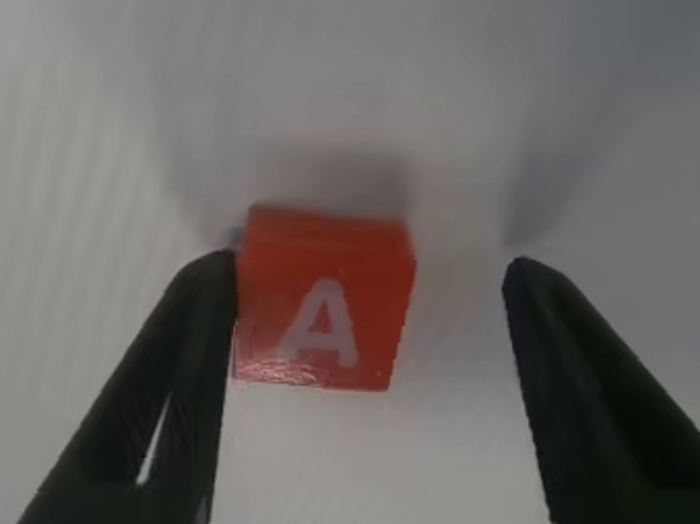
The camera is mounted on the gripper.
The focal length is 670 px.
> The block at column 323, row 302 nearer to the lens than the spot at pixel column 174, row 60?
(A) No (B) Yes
A
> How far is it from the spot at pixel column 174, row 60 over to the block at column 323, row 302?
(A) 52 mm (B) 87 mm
A
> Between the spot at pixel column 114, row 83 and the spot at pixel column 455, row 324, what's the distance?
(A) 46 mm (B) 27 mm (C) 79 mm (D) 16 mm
C
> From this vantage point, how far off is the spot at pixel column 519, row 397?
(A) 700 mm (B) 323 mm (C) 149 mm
C
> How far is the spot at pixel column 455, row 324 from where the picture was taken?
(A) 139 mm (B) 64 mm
A
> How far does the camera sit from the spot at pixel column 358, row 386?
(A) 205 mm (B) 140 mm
B
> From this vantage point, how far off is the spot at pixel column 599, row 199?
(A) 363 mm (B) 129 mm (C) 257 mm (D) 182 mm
B
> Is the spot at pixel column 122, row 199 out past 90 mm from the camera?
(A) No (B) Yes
B
